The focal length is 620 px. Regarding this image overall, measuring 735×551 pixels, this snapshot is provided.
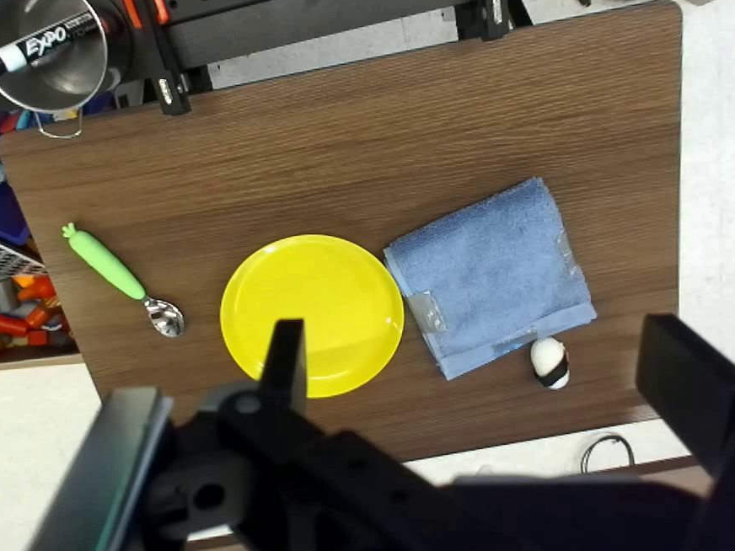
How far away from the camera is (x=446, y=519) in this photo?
0.08m

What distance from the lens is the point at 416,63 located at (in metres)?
0.56

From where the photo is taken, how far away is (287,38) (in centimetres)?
54.5

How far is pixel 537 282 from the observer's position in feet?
2.03

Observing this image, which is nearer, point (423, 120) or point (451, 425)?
point (423, 120)

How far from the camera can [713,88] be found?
127.9 centimetres

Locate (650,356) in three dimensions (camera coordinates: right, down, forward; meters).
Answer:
(0.072, 0.021, 0.157)

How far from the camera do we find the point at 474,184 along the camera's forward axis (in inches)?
23.63

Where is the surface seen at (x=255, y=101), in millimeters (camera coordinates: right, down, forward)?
(-102, -159, 563)

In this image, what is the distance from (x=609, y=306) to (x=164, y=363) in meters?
0.47

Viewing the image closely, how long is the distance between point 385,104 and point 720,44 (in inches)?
40.18

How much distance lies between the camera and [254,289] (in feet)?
2.06

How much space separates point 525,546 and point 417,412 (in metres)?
0.63

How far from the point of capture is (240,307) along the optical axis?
0.63 m

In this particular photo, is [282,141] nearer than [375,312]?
Yes

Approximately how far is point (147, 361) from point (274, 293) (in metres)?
0.15

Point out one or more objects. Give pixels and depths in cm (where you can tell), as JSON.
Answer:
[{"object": "folded blue towel", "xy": [503, 269], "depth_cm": 61.6}, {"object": "green-handled spoon", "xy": [111, 269], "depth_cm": 59.0}, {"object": "yellow plate", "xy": [313, 314]}, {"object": "metal pot", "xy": [40, 75], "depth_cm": 52.9}, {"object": "white ball", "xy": [548, 355], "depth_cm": 65.5}]

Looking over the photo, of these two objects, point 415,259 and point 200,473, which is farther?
point 415,259
